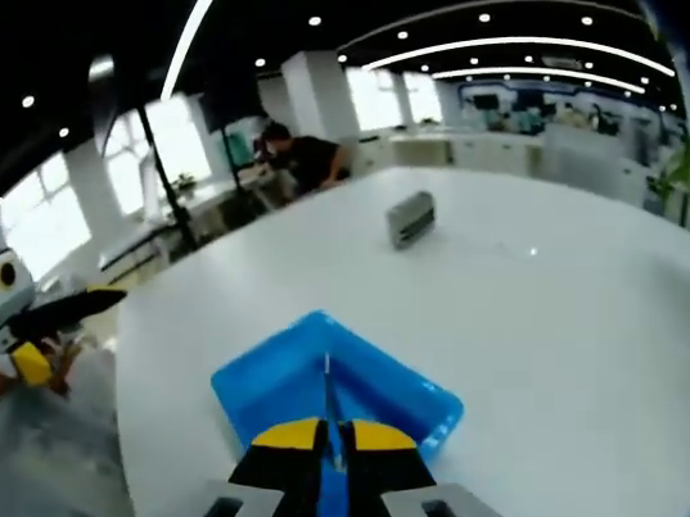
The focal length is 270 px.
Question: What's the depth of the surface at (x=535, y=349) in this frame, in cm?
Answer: The camera is 21.1 cm from the surface at (x=535, y=349).

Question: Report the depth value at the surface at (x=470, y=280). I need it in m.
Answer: That's 0.334 m.

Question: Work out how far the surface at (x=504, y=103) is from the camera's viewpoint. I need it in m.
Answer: 3.706 m.

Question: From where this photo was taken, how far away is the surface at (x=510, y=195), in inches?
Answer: 23.8 in.

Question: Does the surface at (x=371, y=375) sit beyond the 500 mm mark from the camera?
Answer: No.

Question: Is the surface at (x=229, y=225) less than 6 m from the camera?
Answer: Yes.

